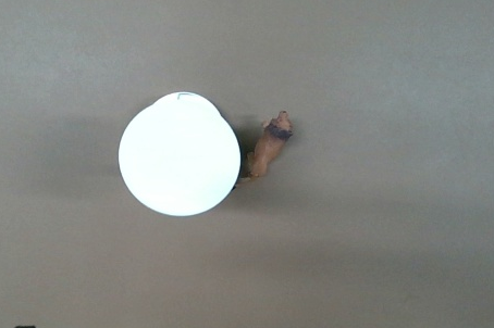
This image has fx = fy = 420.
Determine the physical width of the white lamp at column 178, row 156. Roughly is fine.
5in
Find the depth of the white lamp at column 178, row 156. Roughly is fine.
16in
